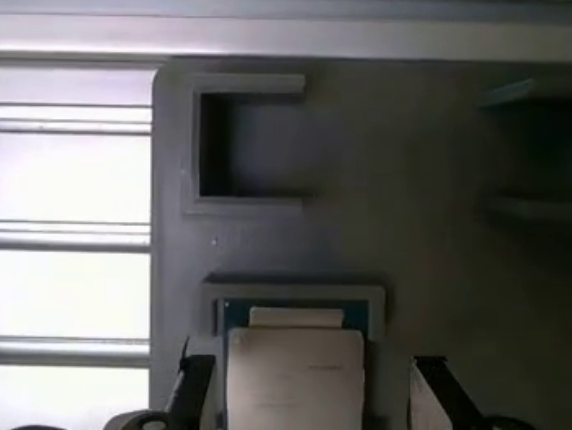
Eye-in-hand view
Is the cpu at (x=296, y=391) in excess of 0.47 m from the lens?
Answer:
No.
Is the spot at (x=196, y=388) nearer the camera than the spot at (x=103, y=203), or is it the reverse?
Answer:
spot at (x=196, y=388)
What is the direct line distance between the spot at (x=33, y=26) and the cpu at (x=296, y=391)? Give it in meters.
Answer:
0.146
Checking: how far is the spot at (x=321, y=10) from my camera right now? Give it in meters.
Answer:
0.214
How far back from the lens is the spot at (x=67, y=185)? Give it in meters.
Answer:
0.215
How long would a straight line from the spot at (x=473, y=345) to the spot at (x=196, y=388) be? Give it in meters.
Answer:
0.116
